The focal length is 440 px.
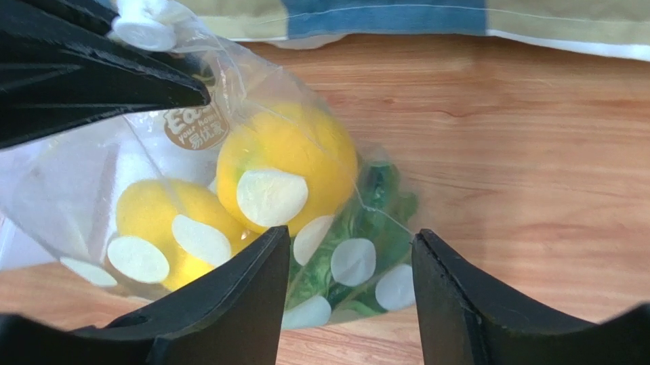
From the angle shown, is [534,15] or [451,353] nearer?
[451,353]

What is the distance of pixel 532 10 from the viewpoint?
0.872ft

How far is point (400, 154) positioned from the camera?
355 millimetres

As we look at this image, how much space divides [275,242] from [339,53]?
0.311 metres

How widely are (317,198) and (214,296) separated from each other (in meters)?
0.103

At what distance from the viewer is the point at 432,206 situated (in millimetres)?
334

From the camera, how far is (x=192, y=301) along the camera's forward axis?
0.279 feet

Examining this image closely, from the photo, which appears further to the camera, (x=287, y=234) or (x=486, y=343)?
(x=287, y=234)

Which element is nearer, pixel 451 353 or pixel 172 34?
pixel 451 353

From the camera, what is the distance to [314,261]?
20.9cm

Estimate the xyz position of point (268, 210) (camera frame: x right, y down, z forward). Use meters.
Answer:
(-0.022, 0.011, 0.176)

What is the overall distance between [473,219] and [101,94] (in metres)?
0.259

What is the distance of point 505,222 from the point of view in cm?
30.8

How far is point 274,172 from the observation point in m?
0.174

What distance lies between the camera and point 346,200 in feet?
0.668

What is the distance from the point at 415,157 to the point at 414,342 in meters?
0.142

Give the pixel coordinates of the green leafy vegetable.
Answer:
[375,215]

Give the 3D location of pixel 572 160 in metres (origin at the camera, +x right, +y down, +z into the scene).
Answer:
(0.176, -0.016, 0.300)
